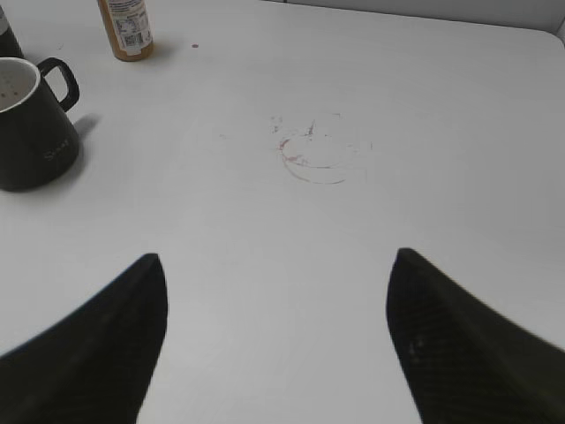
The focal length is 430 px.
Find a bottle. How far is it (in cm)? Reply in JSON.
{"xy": [124, 17], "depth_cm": 49.1}
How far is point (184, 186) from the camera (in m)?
0.41
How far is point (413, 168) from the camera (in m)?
0.43
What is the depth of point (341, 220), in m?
0.39
